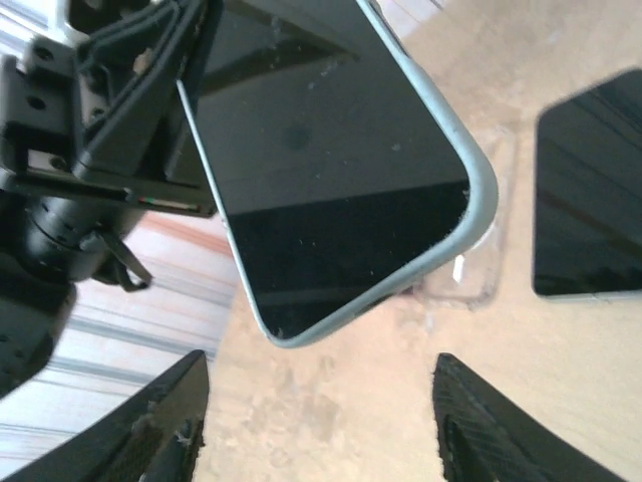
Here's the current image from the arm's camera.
farther from lens, pixel (240,312) or pixel (207,154) = pixel (240,312)
farther from lens, pixel (209,122) or pixel (376,150) = pixel (209,122)
farther from lens, pixel (179,158) or pixel (362,184) = pixel (179,158)
pixel (320,93) distance from lens = 10 centimetres
